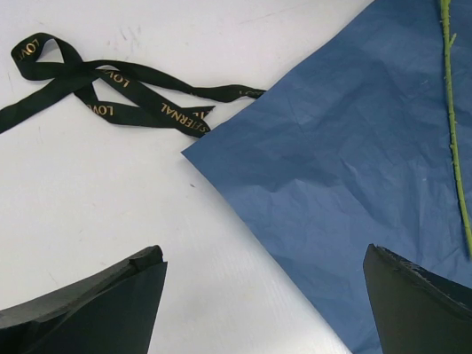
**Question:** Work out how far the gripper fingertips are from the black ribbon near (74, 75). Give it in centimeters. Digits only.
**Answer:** 37.9

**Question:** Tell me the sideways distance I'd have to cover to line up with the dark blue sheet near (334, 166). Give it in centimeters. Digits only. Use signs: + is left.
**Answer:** -7.2

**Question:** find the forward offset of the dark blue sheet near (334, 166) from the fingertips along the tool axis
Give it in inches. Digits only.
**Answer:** 7.8

